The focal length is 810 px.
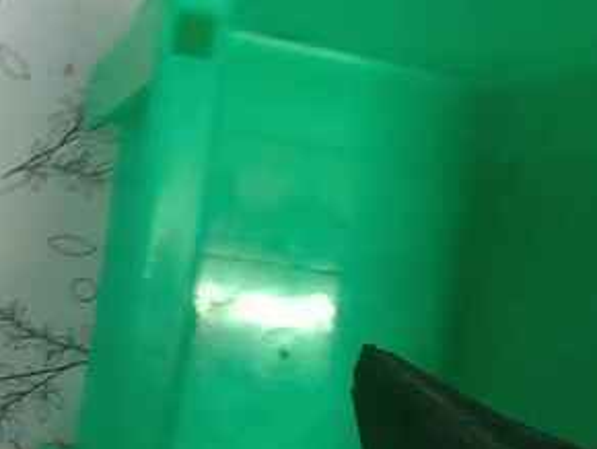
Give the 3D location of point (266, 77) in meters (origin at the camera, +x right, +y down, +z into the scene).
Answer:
(-0.009, -0.037, 0.208)

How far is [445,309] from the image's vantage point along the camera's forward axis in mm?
230

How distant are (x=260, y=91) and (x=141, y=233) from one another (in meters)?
0.095

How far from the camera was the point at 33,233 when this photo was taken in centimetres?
18.6

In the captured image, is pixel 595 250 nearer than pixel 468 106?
Yes

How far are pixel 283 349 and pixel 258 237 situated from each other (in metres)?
0.030

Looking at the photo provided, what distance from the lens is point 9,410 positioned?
18.4 cm

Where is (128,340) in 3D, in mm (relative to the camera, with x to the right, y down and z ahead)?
(-25, 17, 118)

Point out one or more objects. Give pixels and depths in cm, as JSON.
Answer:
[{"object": "green bin", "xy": [431, 305], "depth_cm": 22.8}]

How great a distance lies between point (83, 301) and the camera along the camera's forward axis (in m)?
0.191

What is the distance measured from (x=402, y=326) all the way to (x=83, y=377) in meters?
0.087

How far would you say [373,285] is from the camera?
22.1 centimetres

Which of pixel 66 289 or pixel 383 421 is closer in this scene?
pixel 383 421

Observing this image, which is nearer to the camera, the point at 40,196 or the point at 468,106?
the point at 40,196

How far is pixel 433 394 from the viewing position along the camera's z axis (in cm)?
11.9

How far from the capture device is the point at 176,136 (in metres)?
0.121

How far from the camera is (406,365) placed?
13.4 cm

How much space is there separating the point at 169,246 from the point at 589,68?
120mm
